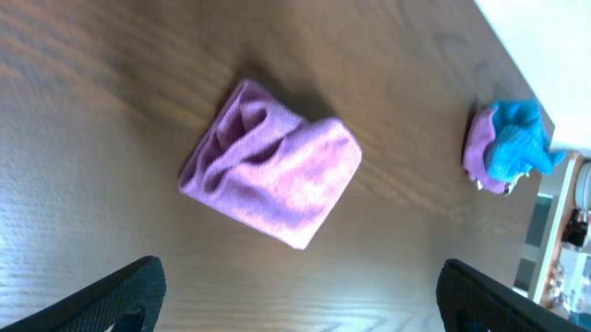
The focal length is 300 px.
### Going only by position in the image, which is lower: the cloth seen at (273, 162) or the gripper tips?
the gripper tips

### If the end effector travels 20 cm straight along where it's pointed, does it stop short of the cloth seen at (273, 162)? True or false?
false

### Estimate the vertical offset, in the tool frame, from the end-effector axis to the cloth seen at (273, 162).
down by 2.5 cm

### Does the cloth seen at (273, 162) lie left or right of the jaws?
left

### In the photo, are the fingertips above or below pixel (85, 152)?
below

